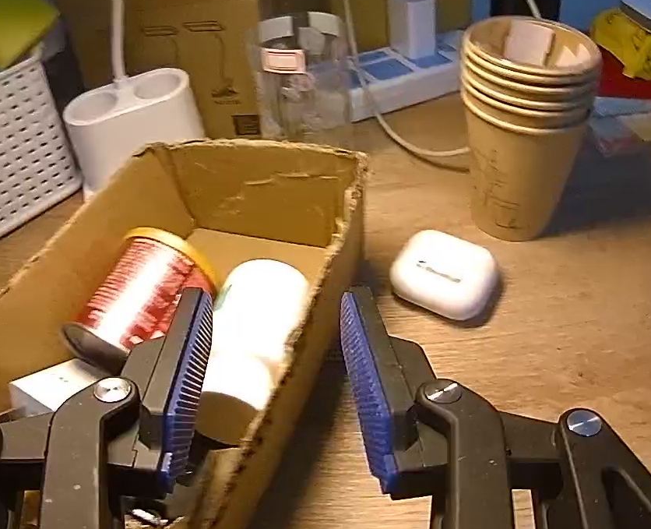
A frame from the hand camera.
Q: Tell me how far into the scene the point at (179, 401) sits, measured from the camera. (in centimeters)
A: Approx. 8.4 cm.
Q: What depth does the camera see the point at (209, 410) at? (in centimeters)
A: Approx. 16.5 cm.
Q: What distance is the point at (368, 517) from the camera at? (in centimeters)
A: Approx. 17.6 cm.
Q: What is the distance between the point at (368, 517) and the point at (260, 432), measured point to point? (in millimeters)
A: Approx. 74 mm.
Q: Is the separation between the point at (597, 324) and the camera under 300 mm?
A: Yes.
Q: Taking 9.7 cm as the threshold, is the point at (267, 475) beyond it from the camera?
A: Yes.
